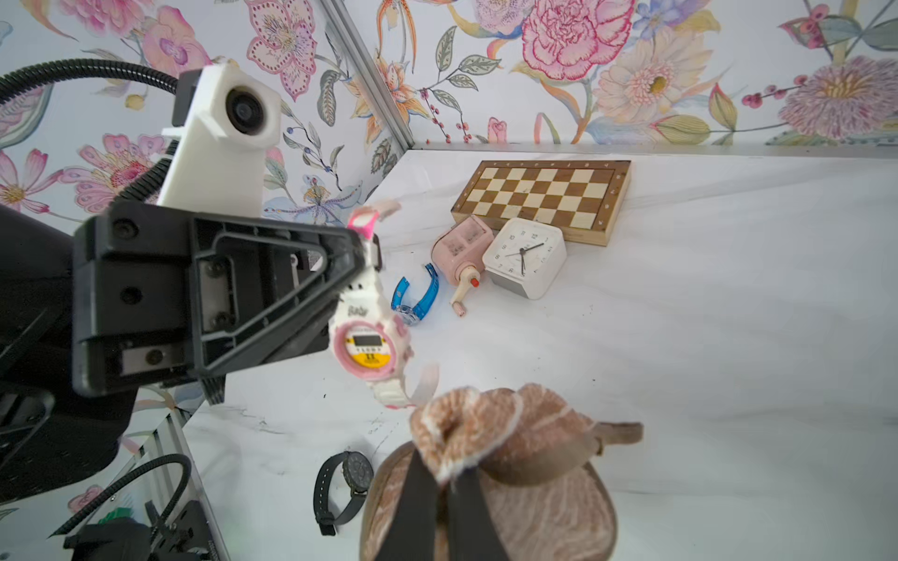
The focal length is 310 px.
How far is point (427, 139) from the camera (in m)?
0.805
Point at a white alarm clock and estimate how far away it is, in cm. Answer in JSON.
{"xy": [525, 255], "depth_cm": 40.5}
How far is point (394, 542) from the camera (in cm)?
5.8
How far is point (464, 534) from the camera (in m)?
0.059
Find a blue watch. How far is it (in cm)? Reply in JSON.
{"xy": [413, 314], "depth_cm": 44.5}
